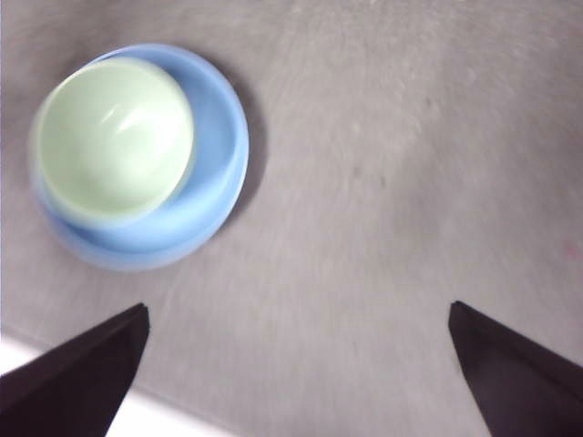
For the fingers to point straight at the bowl seen at (112, 132), how much horizontal and vertical travel is needed? Reply in plain English. -> You point straight at the bowl seen at (112, 132) after moving 16.6 centimetres left and 1.0 centimetres up.
Which direction, left or right, aligns the end effector with the blue plate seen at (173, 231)? Reply in plain English. -> Relative to the gripper, the blue plate is on the left.
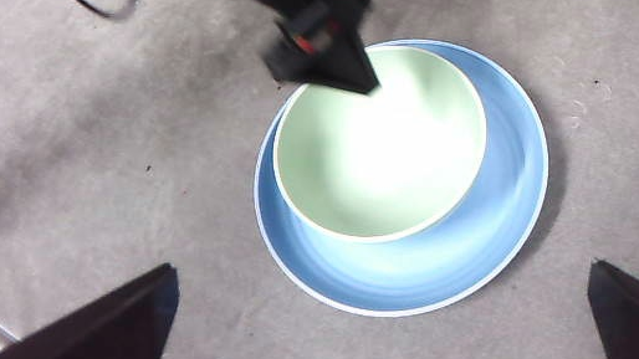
Which direction, left or right, aligns the end effector with the blue plate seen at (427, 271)? Reply in plain English. -> Relative to the gripper, the blue plate is on the right.
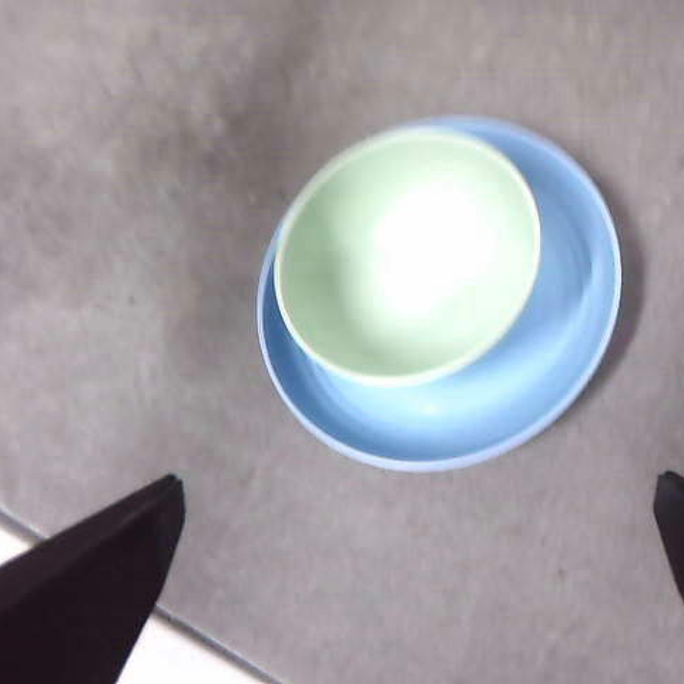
Which direction, left or right, aligns the end effector with the blue plate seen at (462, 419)? Reply in plain English. -> Relative to the gripper, the blue plate is on the right.
